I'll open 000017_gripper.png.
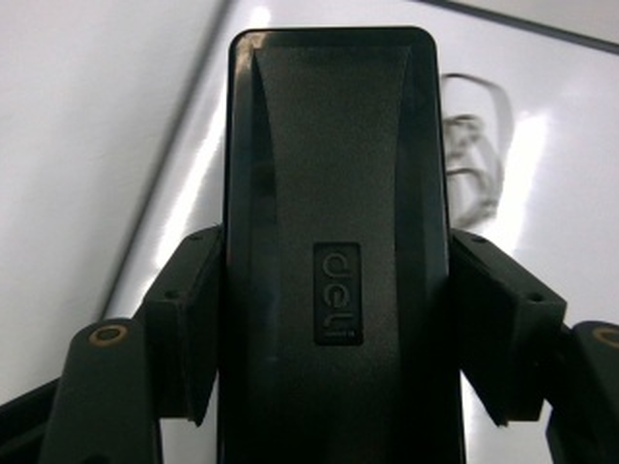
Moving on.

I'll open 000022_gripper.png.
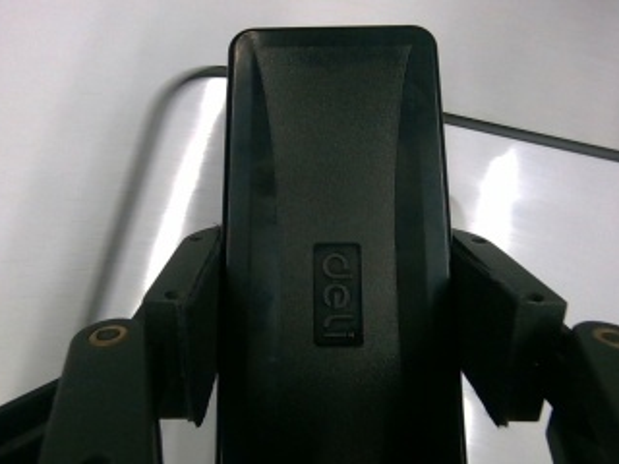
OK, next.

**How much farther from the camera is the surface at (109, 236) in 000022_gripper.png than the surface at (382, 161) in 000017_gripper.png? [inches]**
1.6 inches

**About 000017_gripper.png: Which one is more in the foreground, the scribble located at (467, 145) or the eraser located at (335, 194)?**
the eraser

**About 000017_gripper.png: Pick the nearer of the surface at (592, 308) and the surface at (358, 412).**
the surface at (358, 412)

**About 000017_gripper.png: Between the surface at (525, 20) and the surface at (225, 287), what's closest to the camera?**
the surface at (225, 287)

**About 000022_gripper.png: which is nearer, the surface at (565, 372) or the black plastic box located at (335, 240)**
the surface at (565, 372)

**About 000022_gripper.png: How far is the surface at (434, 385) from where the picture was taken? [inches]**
3.0 inches

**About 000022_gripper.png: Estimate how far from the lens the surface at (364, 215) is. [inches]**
3.3 inches

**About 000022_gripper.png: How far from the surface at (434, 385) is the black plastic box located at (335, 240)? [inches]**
1.3 inches

